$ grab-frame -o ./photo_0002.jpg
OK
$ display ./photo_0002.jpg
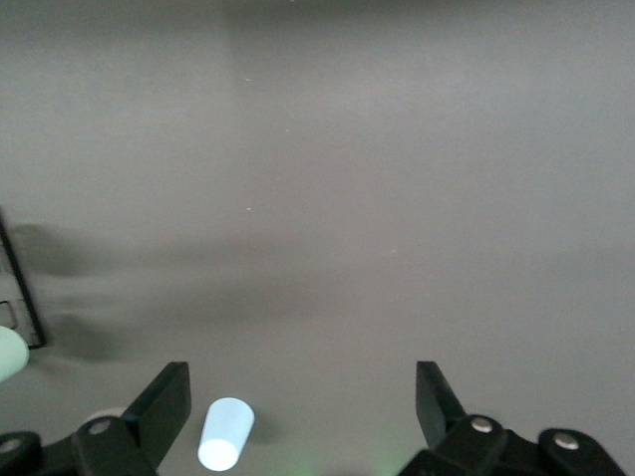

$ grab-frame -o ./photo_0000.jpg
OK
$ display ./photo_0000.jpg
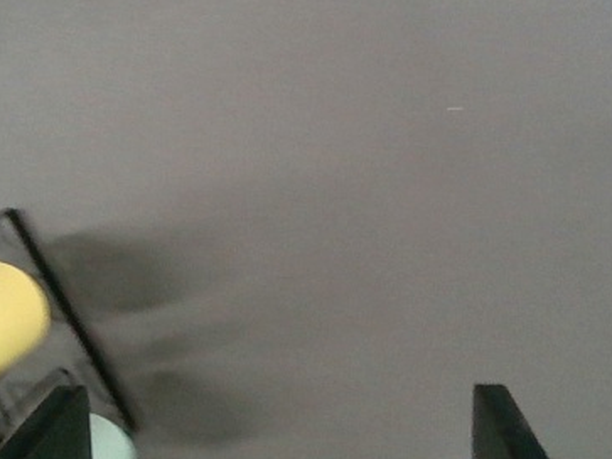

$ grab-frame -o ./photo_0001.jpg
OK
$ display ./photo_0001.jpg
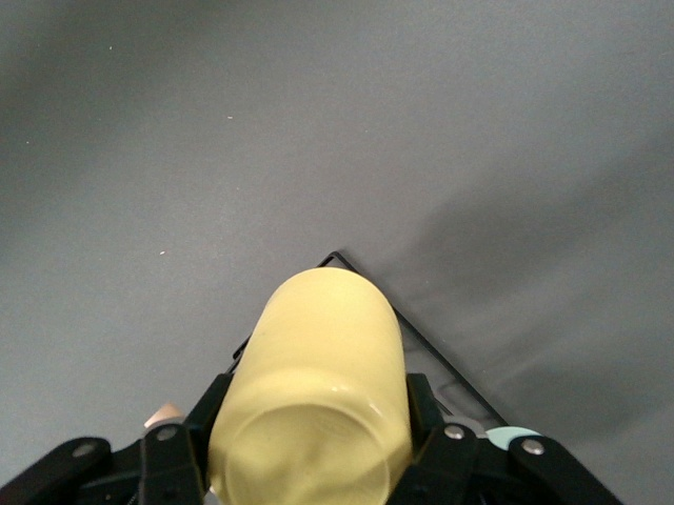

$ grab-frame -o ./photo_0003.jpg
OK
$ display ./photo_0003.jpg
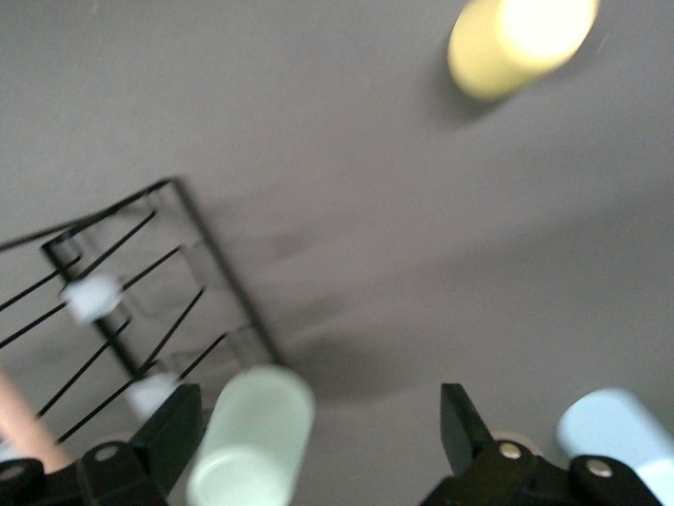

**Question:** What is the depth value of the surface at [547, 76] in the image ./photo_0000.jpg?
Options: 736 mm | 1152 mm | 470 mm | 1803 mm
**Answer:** 470 mm

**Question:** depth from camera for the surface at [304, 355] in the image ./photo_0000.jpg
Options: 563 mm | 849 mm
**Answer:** 563 mm

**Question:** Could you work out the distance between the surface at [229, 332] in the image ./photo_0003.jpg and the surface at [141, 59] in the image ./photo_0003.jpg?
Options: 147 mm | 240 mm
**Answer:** 240 mm

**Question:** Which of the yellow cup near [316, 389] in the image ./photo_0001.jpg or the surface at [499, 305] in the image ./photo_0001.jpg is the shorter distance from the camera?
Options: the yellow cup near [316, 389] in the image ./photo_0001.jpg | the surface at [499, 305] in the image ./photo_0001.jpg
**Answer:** the yellow cup near [316, 389] in the image ./photo_0001.jpg

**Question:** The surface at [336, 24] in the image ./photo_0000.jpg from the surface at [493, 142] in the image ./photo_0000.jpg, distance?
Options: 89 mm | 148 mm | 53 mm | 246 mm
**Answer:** 148 mm

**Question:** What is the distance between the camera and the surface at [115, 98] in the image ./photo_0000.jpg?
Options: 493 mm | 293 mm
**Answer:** 493 mm

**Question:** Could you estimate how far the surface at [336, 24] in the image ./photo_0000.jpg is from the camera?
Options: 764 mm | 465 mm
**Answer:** 465 mm

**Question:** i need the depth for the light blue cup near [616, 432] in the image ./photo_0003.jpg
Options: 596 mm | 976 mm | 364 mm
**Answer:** 364 mm

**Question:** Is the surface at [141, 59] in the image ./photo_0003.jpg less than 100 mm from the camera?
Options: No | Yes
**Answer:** No

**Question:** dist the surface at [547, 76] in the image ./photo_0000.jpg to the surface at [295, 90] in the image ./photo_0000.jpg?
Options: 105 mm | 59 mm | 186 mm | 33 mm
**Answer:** 186 mm

